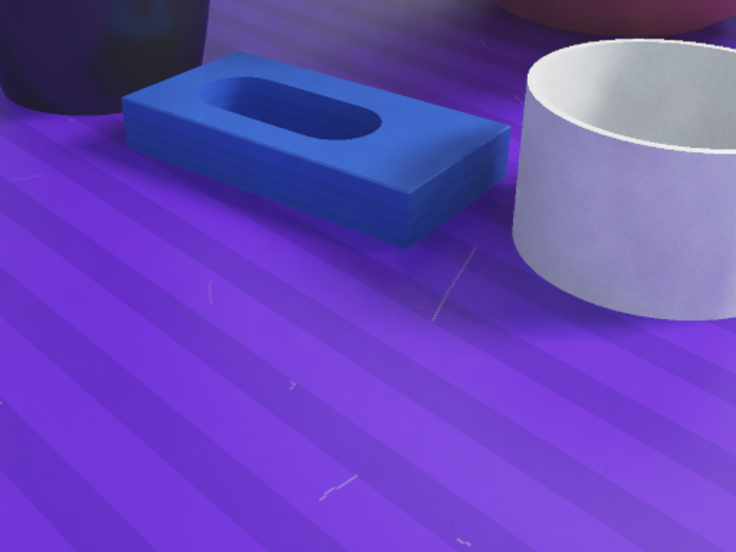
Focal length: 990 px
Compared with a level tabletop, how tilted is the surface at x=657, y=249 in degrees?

90 degrees.

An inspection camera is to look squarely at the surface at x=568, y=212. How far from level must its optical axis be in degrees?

0 degrees.

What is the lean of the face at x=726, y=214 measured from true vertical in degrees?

0 degrees.

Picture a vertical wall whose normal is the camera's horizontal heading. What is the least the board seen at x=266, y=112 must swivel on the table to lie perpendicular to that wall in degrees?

55 degrees.

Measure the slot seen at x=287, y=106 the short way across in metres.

0.024 m.

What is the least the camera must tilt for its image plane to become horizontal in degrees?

58 degrees.

